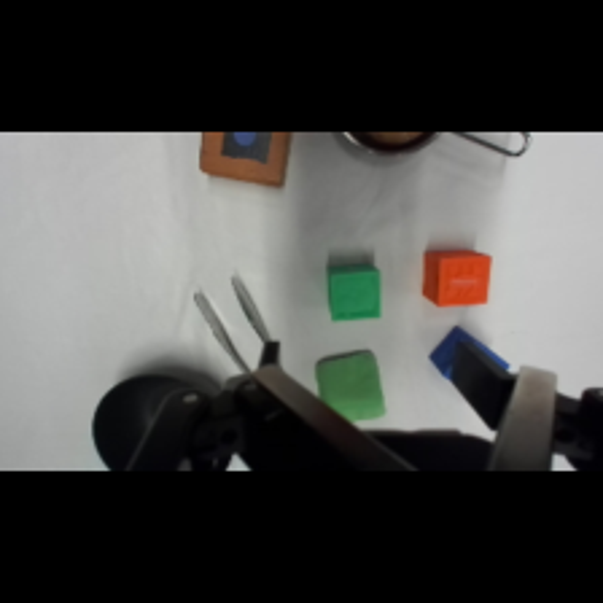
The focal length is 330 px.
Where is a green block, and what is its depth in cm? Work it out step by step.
Pixel: (353, 289)
Endpoints: (329, 293), (378, 293)
Span in the image = 378 − 329 = 49 px
Physical span ≈ 5.5 cm
Distance = focal length × physical span ÷ span in the image = 330 × 5.5 ÷ 49 = 37.0 cm
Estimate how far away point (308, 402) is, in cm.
9.2
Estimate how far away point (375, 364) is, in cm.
43.1
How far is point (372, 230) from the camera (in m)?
0.402
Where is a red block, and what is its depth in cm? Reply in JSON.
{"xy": [456, 278], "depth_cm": 36.3}
